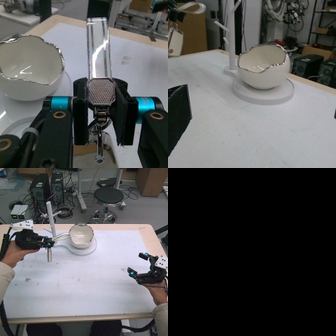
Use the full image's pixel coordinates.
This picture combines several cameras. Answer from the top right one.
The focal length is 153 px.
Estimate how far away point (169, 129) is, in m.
0.071
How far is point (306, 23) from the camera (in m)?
3.047
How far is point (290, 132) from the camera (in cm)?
27.4
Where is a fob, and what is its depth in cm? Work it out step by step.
Pixel: (173, 42)
Opposite edges: (170, 56), (178, 28)
Size in pixels = √((178 - 170)² + (56 - 28)²) = 29 px
Actual size ≈ 6.7 cm
Depth = focal length · actual size / size in pixels = 153 · 6.7 / 29 = 35.3 cm
